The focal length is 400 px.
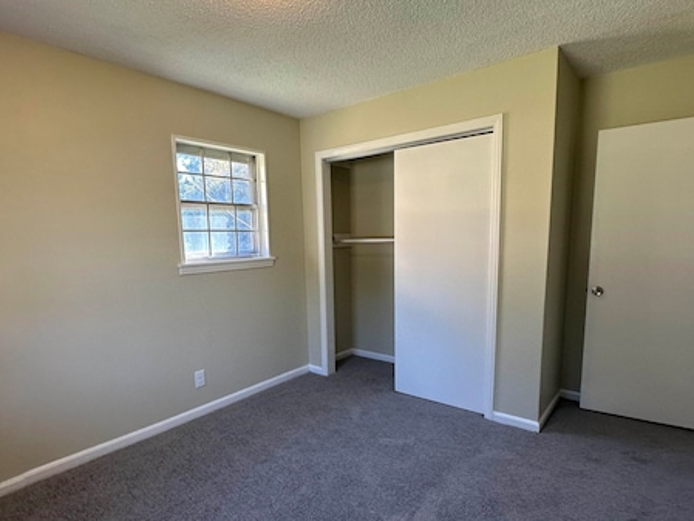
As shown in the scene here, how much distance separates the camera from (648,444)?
255cm

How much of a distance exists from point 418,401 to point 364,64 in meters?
2.53

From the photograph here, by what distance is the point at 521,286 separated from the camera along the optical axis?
275 cm

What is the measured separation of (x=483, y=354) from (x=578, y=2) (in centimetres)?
211

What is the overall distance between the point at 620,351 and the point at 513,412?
2.99 ft

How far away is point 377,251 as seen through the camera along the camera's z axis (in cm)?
440

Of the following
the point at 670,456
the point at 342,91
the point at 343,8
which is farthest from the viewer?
the point at 342,91

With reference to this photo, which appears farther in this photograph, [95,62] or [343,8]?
[95,62]

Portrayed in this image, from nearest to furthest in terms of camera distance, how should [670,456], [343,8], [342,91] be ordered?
[343,8] → [670,456] → [342,91]

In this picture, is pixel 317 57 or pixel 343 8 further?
pixel 317 57

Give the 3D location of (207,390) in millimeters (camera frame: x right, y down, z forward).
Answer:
(-1106, 1040, 3041)

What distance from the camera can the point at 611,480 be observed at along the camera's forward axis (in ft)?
7.11

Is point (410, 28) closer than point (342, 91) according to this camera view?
Yes

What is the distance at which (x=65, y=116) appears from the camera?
2.32m

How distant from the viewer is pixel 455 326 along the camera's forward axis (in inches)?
121

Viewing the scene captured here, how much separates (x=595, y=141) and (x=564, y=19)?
48.0 inches

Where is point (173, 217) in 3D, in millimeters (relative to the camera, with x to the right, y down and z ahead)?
(-1241, -293, 2838)

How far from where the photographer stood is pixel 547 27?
229cm

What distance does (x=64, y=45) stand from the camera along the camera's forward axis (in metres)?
2.28

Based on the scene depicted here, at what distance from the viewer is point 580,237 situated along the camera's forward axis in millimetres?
3209

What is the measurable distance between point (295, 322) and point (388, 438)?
60.9 inches

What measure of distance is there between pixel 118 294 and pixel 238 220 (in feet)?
3.86

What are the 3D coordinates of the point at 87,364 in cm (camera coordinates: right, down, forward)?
(-162, 65, 237)
